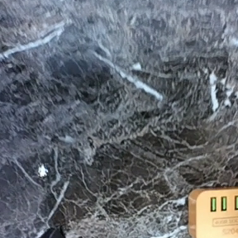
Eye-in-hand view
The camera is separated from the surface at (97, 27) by 29.6 cm.
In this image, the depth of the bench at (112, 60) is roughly 28.7 cm.
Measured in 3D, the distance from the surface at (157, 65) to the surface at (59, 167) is 14.0 cm.
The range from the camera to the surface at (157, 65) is 28.3 cm.
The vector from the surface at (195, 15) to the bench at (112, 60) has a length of 10.7 cm.
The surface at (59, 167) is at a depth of 26.7 cm.
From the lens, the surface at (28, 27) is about 30.1 cm away.
